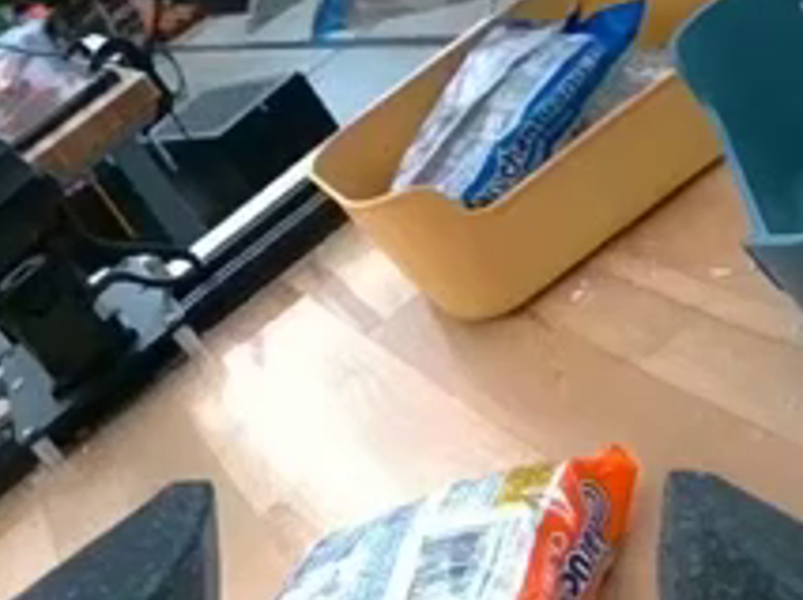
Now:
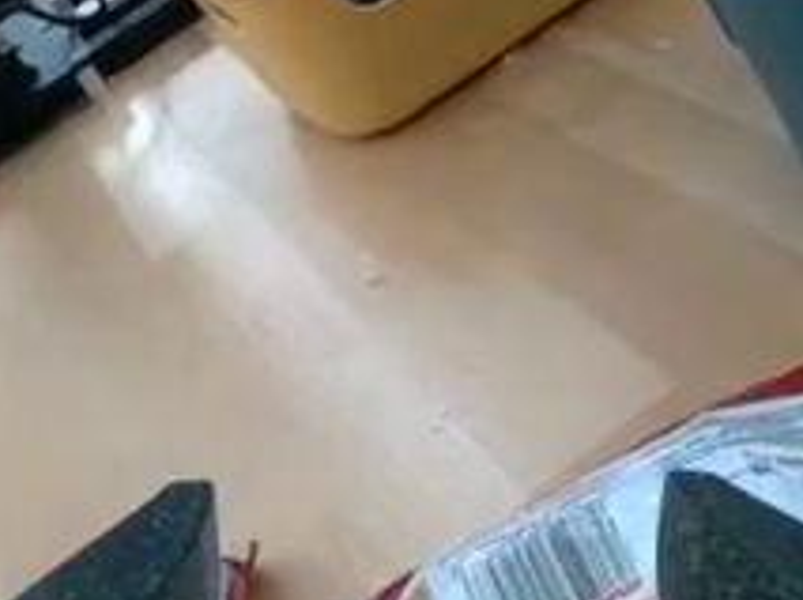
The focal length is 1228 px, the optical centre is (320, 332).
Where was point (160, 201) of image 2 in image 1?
[263, 452]
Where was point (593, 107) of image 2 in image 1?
[661, 338]
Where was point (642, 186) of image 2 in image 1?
[716, 415]
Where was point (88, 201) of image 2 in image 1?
[194, 455]
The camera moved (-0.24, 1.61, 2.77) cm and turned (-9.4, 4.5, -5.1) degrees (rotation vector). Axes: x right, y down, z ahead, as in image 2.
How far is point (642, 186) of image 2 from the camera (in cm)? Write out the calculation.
In image 1: (716, 415)
Lens distortion: small
Without the rotation = (716, 415) rotated by (9.4, -4.5, 5.1) degrees = (612, 244)
Shift in y = 244 − 186 = 58 px
Pixels from centre = 244 − 332 = -88 px
Depth = (focal length × move down − pixels from centre × move ahead) ÷ shift = (1228 × 1.61 − (-88) × 2.77) ÷ 58 = (1977.08 − (-243.76)) ÷ 58 = 2220.84 ÷ 58 = 38.3 cm
